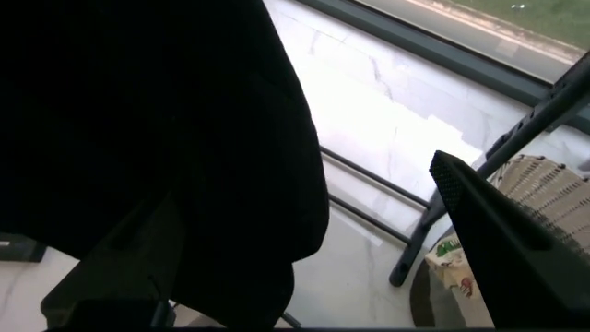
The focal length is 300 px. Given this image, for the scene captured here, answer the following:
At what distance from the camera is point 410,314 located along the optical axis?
36.89 inches

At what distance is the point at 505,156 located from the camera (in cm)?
57.1

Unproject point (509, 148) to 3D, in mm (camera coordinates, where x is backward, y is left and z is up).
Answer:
(-556, -407, 31)

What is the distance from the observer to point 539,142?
1123 millimetres

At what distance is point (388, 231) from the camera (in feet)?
3.492

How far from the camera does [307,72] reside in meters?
1.473

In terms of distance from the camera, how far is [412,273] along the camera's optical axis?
39.06 inches

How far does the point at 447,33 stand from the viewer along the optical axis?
1269mm

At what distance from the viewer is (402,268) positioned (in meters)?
0.978

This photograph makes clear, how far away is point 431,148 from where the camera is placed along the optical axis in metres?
1.202
